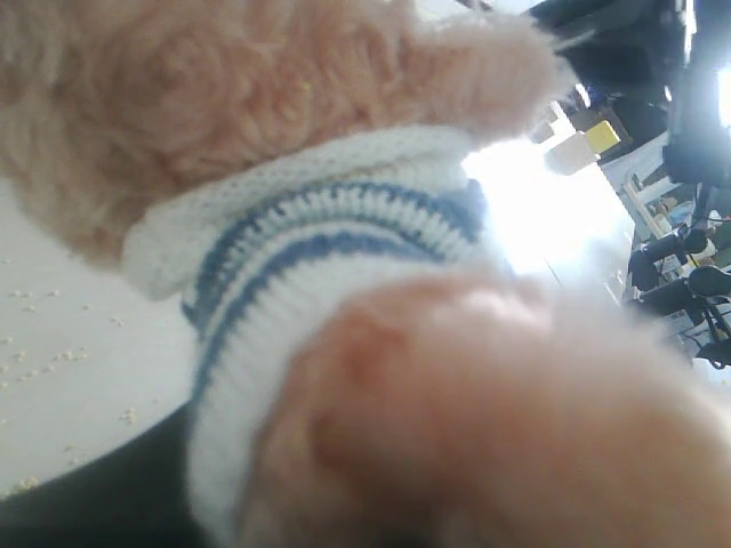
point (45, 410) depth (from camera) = 0.22m
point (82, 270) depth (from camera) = 0.26m
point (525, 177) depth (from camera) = 1.04m
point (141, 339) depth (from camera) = 0.26m
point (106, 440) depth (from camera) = 0.23m
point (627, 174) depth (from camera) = 2.86m
